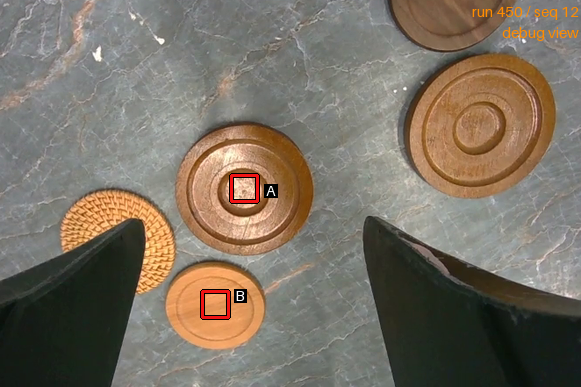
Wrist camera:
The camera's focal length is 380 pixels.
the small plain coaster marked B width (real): 90 mm
